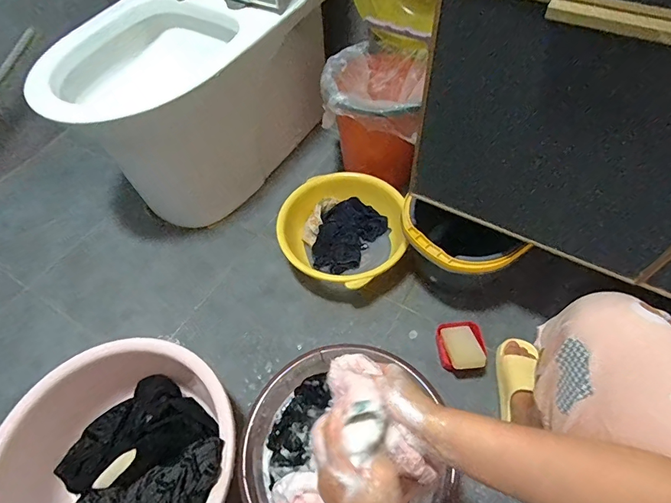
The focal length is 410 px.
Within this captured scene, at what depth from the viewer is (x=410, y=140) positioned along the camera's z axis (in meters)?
0.852

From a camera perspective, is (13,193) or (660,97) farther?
(13,193)

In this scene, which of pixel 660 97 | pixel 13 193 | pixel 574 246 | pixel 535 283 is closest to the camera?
pixel 660 97

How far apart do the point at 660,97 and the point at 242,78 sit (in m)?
0.824

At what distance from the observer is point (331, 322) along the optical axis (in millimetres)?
890

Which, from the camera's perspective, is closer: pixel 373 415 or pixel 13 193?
pixel 373 415

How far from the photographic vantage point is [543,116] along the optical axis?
0.553 metres

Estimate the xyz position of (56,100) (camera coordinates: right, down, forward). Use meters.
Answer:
(-0.496, -0.270, 0.728)

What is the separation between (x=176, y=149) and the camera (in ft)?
3.165

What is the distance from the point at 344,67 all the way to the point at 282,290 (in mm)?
527

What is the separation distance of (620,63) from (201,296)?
0.863 metres

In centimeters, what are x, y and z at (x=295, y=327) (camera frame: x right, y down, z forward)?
(-8.8, 16.7, 89.6)

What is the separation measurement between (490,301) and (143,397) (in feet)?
2.392

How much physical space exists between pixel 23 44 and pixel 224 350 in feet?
3.198

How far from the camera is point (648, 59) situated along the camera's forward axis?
399mm

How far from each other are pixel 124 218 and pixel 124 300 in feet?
0.756

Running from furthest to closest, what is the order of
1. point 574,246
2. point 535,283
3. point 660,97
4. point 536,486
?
1. point 535,283
2. point 574,246
3. point 660,97
4. point 536,486

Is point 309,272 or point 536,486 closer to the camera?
point 536,486

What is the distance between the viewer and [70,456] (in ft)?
2.424

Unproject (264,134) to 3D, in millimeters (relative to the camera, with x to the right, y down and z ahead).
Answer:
(-184, -304, 1064)

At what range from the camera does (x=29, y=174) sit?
1155 millimetres

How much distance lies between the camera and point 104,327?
3.069 feet

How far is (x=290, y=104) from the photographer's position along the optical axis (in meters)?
1.066
